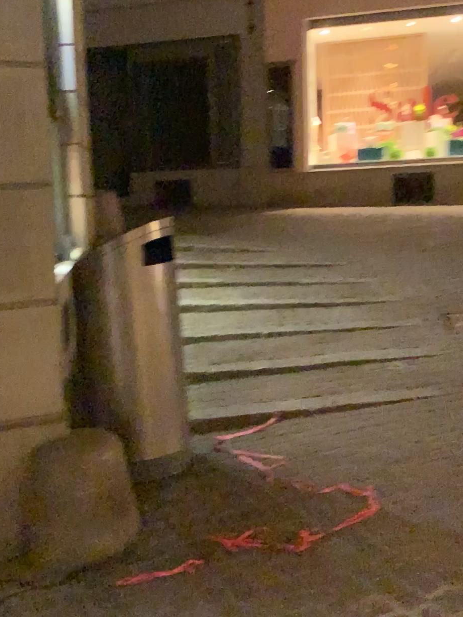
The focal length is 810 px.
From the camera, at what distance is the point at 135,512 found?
11.1ft

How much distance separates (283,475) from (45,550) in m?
1.10

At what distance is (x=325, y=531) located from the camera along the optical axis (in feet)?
10.4

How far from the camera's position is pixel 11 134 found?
309cm

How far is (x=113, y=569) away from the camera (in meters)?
3.03

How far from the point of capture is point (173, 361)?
3756 mm

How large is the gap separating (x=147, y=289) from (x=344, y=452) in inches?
47.6

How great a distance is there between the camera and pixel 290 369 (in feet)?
16.2

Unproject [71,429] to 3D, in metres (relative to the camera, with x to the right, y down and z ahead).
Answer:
(-0.67, 0.51, 3.40)

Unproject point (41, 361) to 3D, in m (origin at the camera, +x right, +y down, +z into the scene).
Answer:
(-0.77, 0.22, 3.25)

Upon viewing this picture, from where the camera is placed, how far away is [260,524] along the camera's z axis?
3253 millimetres

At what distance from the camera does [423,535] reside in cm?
308

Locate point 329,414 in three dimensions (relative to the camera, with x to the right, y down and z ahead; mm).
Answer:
(509, 555, 4298)

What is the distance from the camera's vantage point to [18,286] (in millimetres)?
3167
